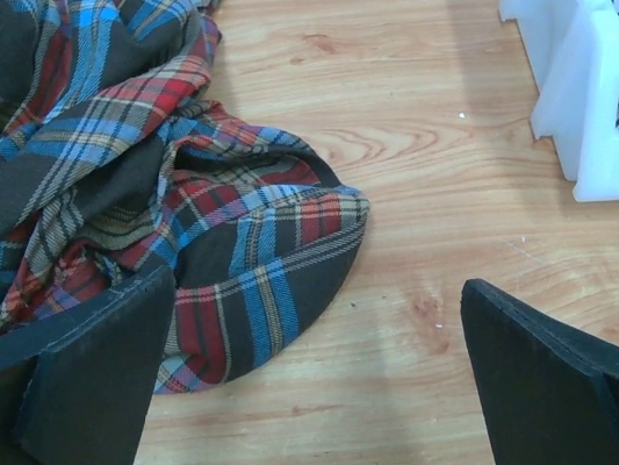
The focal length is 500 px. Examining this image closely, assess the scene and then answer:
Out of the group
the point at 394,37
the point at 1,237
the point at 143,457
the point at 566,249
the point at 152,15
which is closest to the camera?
the point at 1,237

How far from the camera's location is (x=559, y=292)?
217 millimetres

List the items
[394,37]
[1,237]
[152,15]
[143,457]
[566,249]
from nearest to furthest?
[1,237], [143,457], [566,249], [152,15], [394,37]

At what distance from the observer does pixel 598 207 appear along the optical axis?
235 mm

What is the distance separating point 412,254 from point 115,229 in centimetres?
13.1

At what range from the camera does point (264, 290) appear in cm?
21.2

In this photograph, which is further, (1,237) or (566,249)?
(566,249)

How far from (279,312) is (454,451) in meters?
0.087

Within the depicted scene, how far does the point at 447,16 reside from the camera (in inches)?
12.10

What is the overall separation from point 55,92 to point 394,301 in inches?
7.08

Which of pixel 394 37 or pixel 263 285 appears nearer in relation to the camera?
pixel 263 285

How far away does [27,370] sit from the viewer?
0.078 m

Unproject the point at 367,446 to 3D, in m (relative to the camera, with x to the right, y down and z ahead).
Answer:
(0.023, 0.083, 0.196)

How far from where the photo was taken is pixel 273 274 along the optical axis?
8.35 inches

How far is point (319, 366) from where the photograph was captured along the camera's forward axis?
0.697 feet

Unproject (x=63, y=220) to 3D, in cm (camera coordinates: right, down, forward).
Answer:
(-9.0, -0.4, 18.5)

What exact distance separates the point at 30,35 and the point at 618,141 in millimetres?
255

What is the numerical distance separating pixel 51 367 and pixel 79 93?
6.59 inches

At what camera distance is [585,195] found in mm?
208

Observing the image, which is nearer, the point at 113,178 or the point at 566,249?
the point at 113,178

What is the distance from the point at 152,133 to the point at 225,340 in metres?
0.092

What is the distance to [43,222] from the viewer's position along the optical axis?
182 millimetres

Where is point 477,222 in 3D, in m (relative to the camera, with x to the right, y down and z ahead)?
(0.080, -0.005, 0.237)
